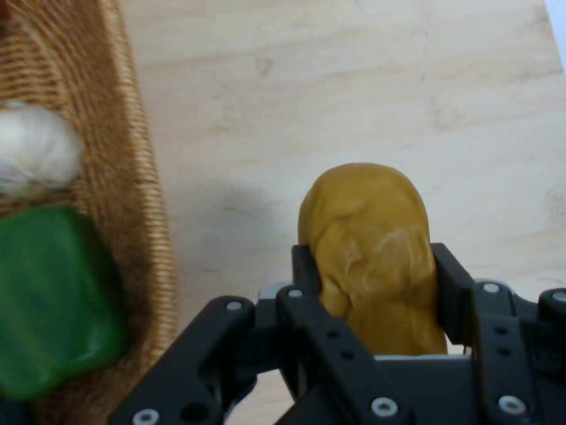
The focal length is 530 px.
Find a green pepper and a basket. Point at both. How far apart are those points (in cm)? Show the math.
Green pepper: pixel (64, 318), depth: about 23.1 cm
Basket: pixel (65, 59), depth: about 30.8 cm
Offset in the image plane: about 13.6 cm
Depth offset = 30.8 - 23.1 = 7.7 cm
Total distance = sqrt(offset in the image plane^2 + depth offset^2) = sqrt(13.6^2 + 7.7^2) = 15.6 cm
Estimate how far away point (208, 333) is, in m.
0.13
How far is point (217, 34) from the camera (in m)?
0.33
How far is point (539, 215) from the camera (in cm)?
33.7
